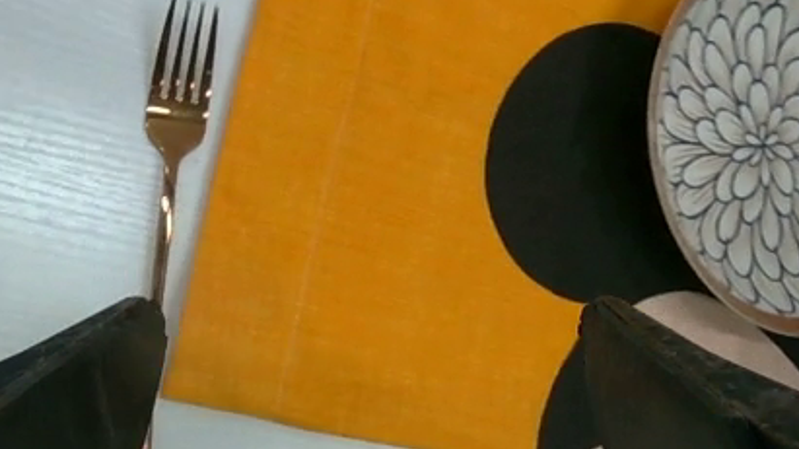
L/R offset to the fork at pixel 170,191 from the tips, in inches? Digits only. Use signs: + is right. -3.3
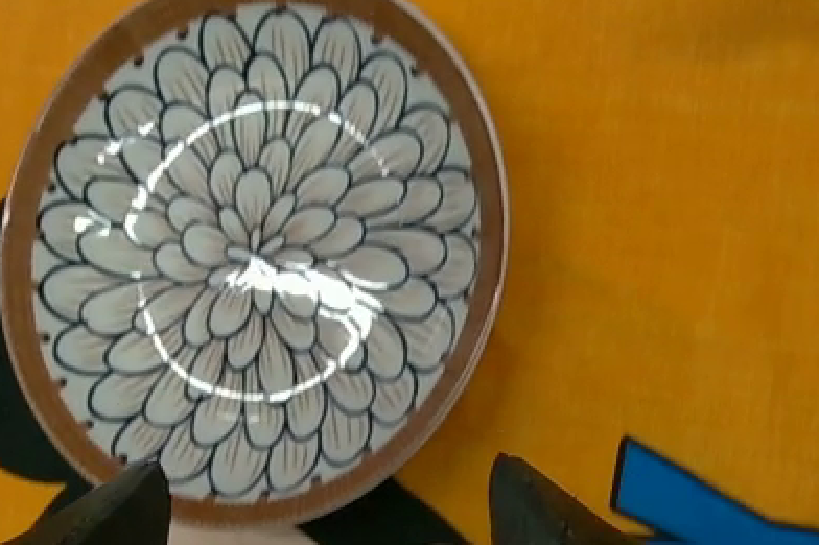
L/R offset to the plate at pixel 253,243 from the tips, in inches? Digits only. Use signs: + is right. -1.3
